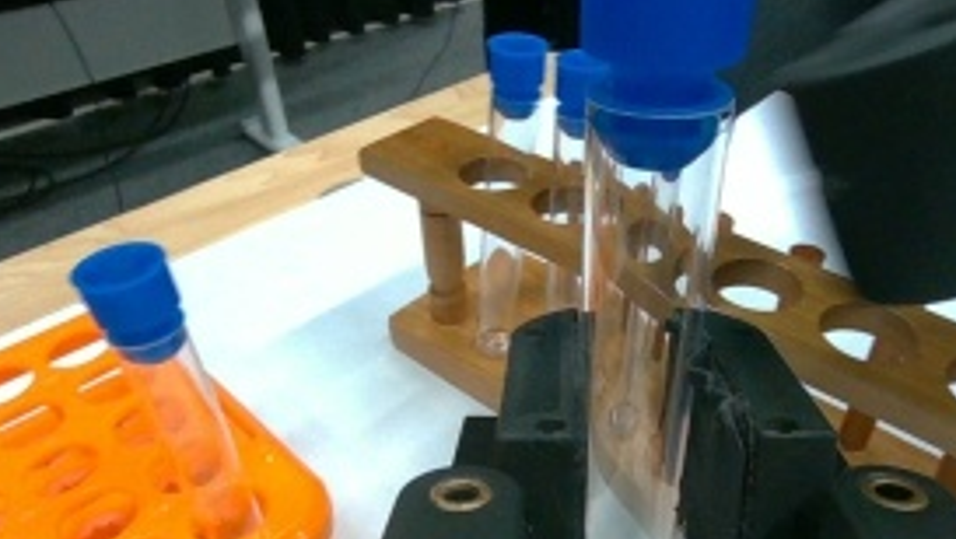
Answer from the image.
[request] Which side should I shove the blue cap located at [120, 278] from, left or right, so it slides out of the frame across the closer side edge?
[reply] right
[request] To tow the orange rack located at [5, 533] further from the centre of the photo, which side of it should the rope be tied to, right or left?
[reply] left
